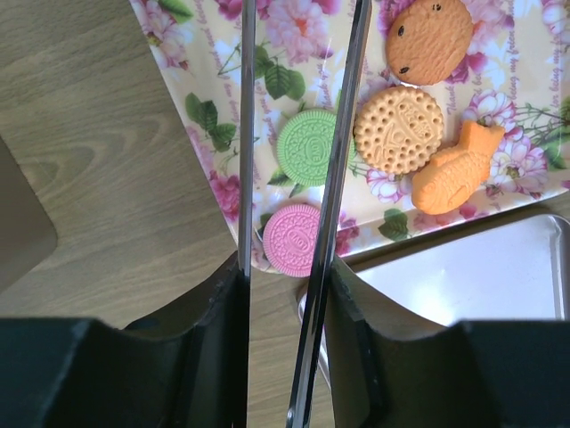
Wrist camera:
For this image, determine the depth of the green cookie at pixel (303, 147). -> 7.7 inches.
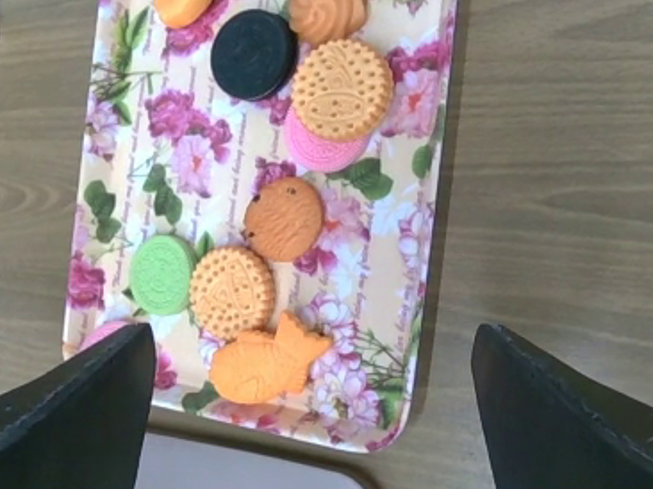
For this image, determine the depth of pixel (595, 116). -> 11.6 inches.
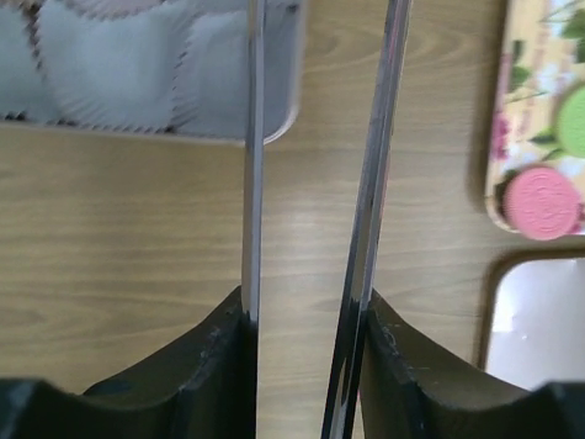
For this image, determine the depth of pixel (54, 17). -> 9.7 inches.
